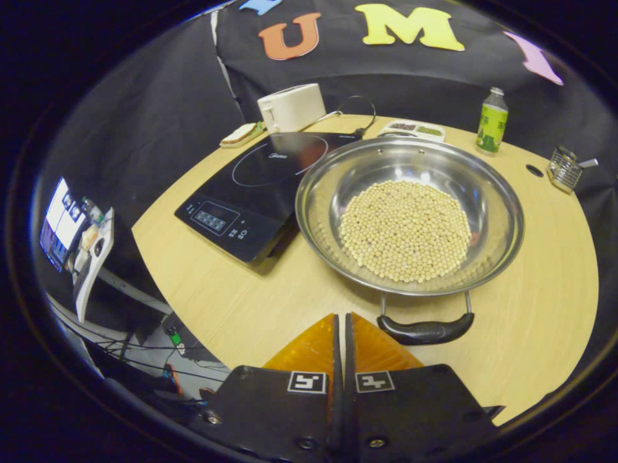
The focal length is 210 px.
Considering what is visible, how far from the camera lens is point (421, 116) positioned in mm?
566

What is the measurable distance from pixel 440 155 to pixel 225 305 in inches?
16.59

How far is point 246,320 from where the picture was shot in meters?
0.234

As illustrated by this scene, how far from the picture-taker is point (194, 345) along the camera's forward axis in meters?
0.568

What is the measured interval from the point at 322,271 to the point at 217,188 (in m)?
0.274

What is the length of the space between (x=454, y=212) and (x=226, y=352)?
0.384 meters

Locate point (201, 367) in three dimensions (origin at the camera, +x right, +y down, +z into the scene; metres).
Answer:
(-0.486, 0.630, 0.597)

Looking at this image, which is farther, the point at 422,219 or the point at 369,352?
the point at 422,219

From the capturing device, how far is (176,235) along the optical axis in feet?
1.286

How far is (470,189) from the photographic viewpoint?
0.238 metres

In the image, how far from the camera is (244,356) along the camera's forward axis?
20.1cm

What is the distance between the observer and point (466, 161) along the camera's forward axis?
23.7 centimetres

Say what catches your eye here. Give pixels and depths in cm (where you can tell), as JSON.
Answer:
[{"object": "induction cooktop", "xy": [247, 186], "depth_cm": 34.3}, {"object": "toaster", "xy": [291, 107], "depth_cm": 51.0}, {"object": "mesh holder", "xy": [564, 168]}, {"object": "tabletop", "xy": [537, 321]}, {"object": "green bottle", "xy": [492, 121], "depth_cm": 25.1}]

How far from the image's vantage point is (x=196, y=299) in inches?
10.68

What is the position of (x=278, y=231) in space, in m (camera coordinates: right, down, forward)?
(-0.040, 0.000, 0.264)

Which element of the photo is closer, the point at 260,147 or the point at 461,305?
the point at 461,305

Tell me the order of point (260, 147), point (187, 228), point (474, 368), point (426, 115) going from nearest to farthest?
point (474, 368) → point (187, 228) → point (260, 147) → point (426, 115)

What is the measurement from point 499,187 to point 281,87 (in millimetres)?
961
